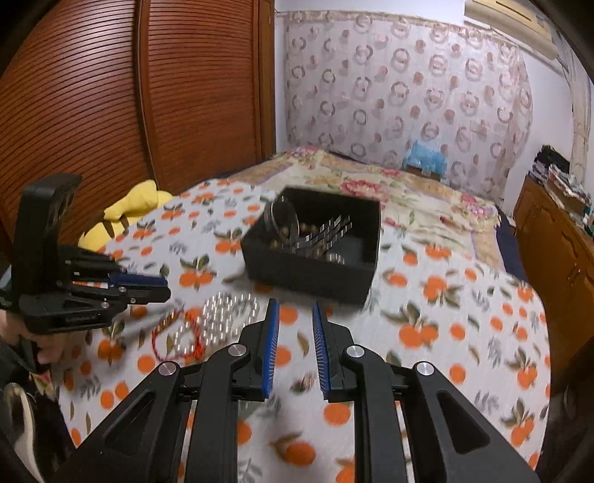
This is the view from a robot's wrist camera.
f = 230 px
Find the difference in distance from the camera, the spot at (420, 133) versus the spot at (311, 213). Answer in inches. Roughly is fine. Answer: 49 in.
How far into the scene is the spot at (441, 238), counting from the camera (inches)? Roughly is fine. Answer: 30 in.
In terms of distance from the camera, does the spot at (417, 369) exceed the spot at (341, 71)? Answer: Nope.
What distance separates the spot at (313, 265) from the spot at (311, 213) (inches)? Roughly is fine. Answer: 5 in.
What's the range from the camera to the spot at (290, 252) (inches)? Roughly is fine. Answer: 8 in.
